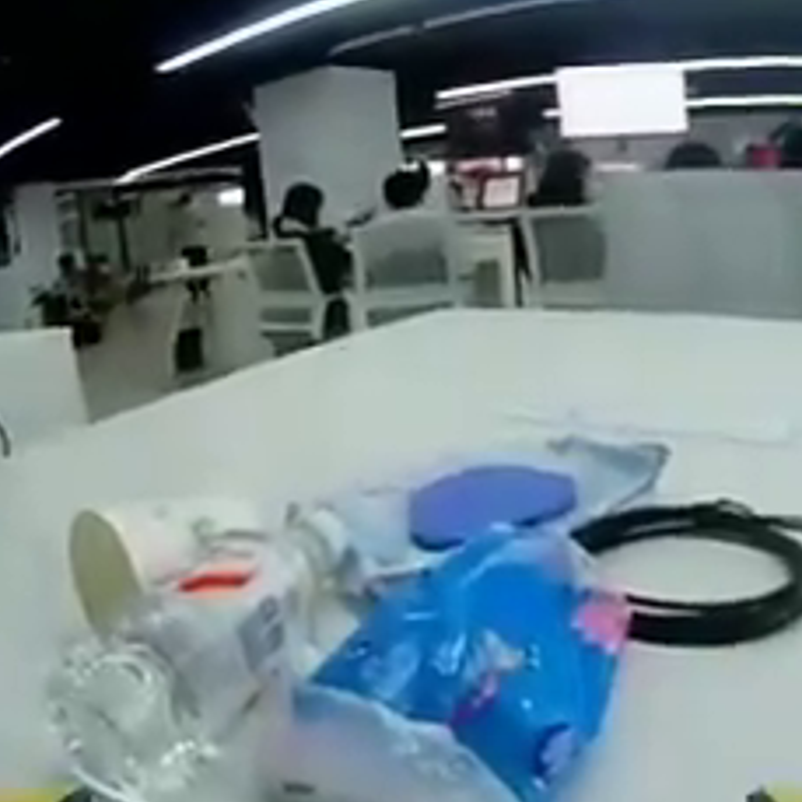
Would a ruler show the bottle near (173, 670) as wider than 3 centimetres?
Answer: yep
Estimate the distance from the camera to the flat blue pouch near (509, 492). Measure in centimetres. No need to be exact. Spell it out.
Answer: forty-four centimetres
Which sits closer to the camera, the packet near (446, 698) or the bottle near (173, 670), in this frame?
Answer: the packet
